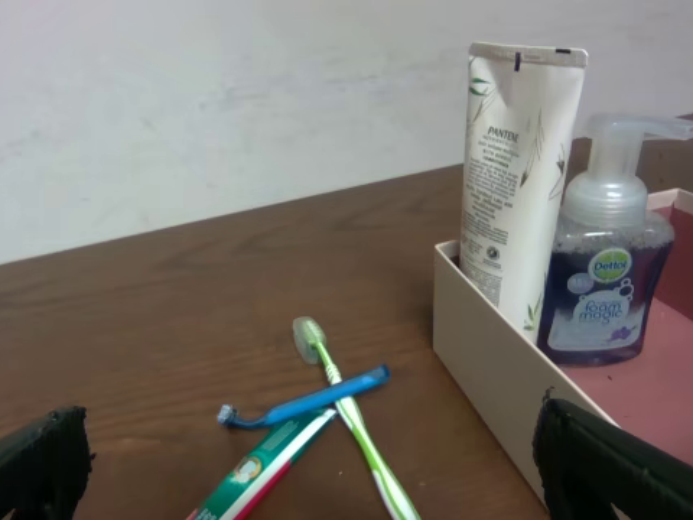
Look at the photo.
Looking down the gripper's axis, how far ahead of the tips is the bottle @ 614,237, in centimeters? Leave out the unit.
18
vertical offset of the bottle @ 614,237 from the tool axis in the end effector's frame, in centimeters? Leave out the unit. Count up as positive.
-4
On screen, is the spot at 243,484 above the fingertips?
No.
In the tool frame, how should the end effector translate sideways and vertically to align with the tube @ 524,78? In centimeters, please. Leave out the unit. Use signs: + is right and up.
11, 5
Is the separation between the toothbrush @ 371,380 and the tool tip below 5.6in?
No.
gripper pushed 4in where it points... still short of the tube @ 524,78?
Yes.
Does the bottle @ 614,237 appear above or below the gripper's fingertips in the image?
Above.
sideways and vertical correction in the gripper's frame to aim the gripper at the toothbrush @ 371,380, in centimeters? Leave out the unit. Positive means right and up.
5, -14
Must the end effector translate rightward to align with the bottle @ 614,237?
Yes.
